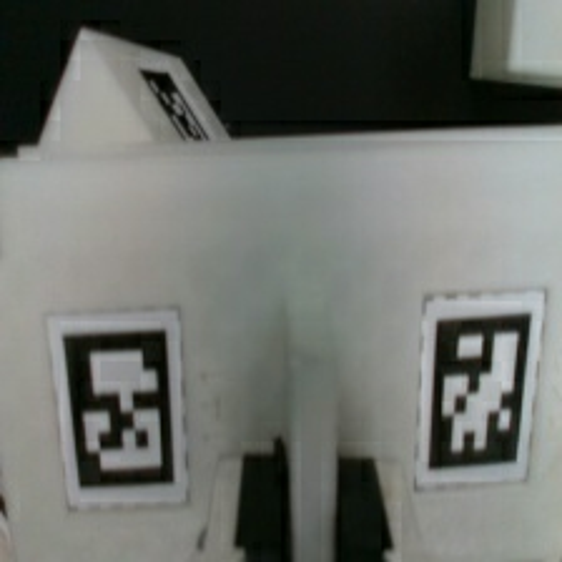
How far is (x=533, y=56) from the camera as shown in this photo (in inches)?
4.05

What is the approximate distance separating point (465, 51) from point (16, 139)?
16.7 cm

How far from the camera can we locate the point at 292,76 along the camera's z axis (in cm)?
14.2

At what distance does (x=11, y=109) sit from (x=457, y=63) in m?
0.165

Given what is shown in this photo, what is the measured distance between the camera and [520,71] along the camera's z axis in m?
0.106

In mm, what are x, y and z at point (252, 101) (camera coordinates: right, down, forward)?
(-12, -36, 144)

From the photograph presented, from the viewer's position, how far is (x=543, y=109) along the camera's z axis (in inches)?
5.23

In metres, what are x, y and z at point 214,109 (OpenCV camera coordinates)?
(-0.026, -0.035, 0.146)

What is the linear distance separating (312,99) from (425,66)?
1.53 inches

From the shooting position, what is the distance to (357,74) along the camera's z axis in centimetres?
13.9

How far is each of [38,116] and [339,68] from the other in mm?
114

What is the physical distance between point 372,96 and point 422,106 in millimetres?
17

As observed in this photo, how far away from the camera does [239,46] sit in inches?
5.61

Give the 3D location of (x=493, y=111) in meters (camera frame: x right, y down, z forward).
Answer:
(0.070, -0.031, 0.135)

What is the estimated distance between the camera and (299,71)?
141mm

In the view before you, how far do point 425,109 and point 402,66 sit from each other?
1.1 centimetres

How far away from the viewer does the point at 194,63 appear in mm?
145

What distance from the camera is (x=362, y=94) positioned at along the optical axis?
140 mm
